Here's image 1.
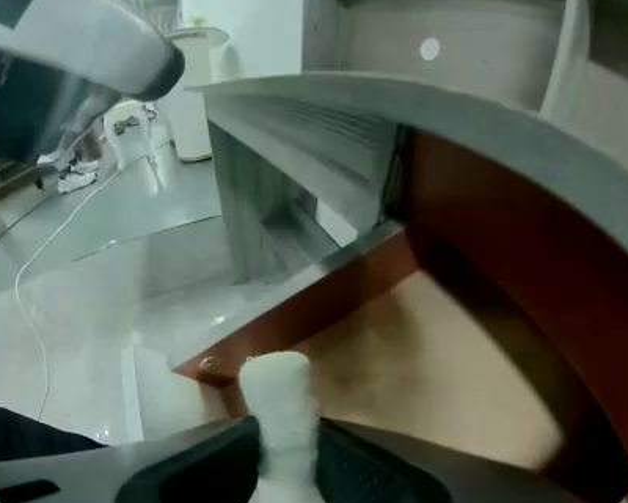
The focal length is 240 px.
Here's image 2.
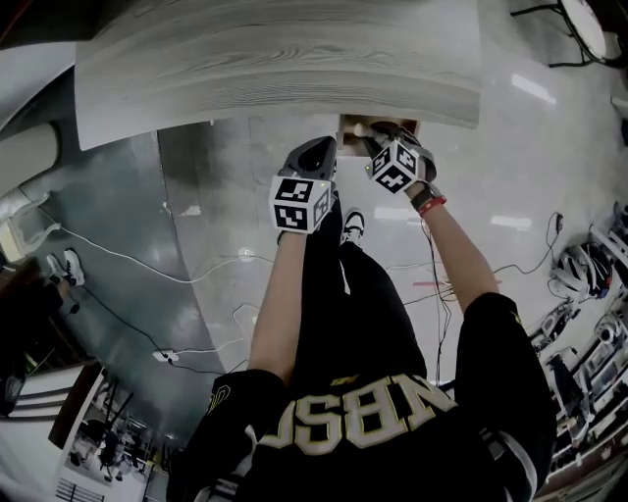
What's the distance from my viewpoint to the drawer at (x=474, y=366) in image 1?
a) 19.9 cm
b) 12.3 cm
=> b)
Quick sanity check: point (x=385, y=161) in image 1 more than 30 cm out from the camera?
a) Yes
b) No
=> b)
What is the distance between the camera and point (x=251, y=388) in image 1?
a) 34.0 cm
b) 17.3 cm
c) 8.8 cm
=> c)
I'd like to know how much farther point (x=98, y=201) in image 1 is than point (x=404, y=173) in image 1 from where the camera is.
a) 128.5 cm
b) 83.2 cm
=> b)
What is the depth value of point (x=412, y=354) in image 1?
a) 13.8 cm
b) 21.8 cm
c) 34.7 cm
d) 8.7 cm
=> a)
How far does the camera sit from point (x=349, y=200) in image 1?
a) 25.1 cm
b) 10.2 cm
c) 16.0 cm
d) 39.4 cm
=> c)
